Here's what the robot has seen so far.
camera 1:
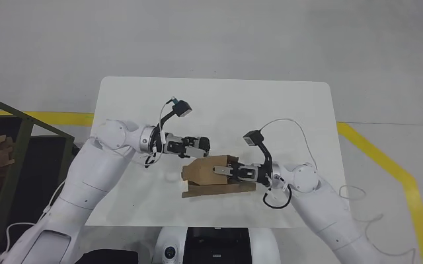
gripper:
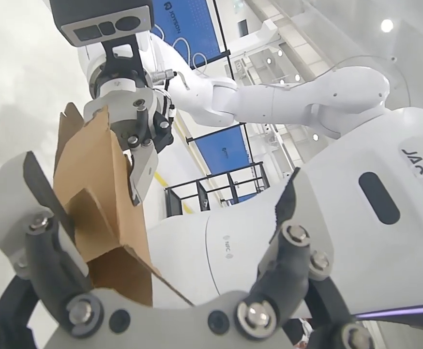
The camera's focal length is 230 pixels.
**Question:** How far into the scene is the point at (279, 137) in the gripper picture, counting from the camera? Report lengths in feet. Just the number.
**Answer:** 18.4

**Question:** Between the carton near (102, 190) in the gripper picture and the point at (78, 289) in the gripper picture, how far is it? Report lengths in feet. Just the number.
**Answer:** 0.2

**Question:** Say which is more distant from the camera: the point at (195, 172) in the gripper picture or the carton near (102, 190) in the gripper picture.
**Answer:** point at (195, 172) in the gripper picture

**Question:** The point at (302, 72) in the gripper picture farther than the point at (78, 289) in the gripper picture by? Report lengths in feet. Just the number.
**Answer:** 17.3

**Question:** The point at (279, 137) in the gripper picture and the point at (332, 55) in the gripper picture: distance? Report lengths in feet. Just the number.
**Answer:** 6.3

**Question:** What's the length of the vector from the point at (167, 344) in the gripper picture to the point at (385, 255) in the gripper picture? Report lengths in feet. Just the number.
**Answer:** 1.1

